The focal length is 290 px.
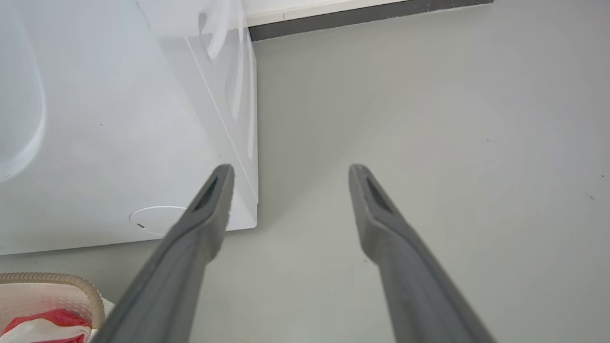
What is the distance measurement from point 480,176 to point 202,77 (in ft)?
1.586

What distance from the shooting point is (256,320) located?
425 millimetres

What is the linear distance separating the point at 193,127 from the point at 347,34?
664 millimetres

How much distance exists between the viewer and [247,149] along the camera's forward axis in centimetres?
46.4

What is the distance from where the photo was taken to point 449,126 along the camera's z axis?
0.590 meters

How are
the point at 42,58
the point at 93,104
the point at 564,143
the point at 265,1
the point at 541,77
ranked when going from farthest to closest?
the point at 265,1, the point at 541,77, the point at 564,143, the point at 93,104, the point at 42,58

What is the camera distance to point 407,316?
0.230 feet

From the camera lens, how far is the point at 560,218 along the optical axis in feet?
1.556

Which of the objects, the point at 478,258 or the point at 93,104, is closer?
the point at 93,104

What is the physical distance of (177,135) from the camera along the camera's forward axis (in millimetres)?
264

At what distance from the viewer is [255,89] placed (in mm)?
671

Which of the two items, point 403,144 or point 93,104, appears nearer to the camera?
point 93,104

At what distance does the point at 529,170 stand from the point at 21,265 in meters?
0.912

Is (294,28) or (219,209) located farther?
(294,28)

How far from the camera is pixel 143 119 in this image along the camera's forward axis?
24.2 cm

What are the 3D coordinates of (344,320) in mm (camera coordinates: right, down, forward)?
(53, 206, 418)

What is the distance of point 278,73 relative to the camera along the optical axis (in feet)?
2.371

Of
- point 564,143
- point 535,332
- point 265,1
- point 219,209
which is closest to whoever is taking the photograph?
point 219,209

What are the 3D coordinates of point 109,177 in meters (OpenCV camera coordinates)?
(-0.214, 0.006, 0.305)

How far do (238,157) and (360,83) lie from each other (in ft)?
1.379

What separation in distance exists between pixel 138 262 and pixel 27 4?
419 mm

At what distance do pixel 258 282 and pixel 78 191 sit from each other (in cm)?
27.5

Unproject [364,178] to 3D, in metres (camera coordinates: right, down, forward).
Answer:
(0.020, 0.002, 0.103)
